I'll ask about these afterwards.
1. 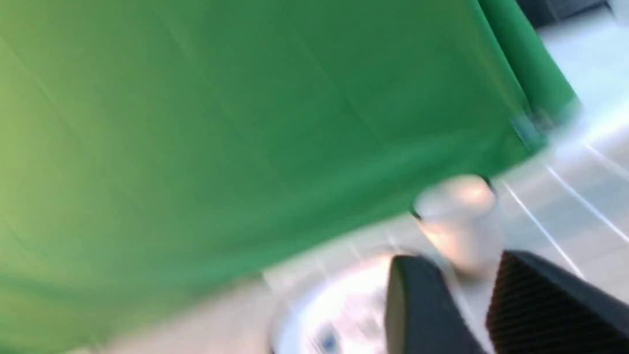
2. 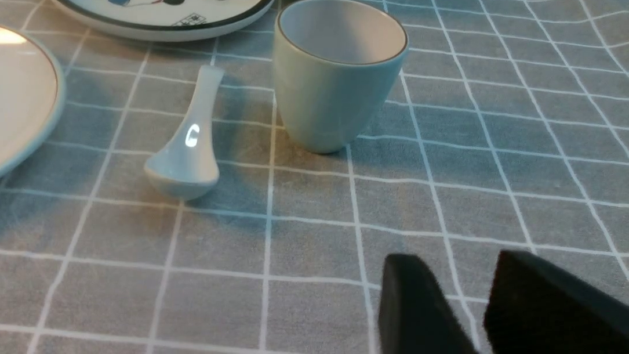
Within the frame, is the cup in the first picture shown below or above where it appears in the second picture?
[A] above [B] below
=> B
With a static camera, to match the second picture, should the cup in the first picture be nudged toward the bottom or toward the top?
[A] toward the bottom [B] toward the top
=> B
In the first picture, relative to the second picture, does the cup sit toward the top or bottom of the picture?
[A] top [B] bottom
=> B
